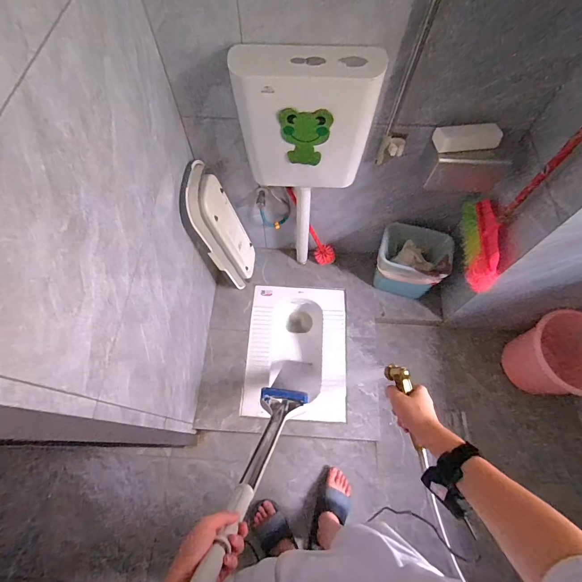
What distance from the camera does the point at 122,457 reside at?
1.30 m

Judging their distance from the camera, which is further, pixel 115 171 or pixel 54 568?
pixel 54 568

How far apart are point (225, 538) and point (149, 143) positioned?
0.81 metres

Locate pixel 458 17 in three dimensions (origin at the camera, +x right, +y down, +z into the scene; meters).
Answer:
(0.368, -0.600, 0.740)

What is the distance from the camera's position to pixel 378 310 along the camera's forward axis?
4.899 ft

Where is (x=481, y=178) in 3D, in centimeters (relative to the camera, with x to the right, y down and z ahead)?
(61.4, -36.2, 108.7)

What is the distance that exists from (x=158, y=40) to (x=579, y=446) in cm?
188.8

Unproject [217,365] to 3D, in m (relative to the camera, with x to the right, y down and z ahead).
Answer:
(-0.297, 0.304, 1.368)

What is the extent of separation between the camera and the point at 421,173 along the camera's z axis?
109.2 cm

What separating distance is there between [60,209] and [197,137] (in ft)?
2.15

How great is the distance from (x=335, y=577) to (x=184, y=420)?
0.88m

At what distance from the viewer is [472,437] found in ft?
4.69

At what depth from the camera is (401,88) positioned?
0.87m

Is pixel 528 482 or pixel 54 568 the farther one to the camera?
pixel 528 482

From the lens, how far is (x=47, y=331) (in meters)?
0.51

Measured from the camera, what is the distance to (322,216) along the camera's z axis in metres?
1.40

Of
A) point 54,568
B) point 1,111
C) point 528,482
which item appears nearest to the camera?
point 1,111

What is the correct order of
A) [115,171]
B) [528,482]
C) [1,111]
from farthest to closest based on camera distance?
[528,482], [115,171], [1,111]

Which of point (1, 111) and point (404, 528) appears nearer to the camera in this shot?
point (1, 111)

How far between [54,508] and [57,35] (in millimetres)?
1471

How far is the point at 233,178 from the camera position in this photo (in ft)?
4.04

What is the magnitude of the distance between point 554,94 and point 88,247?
43.68 inches

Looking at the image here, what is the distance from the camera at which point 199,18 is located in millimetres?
774
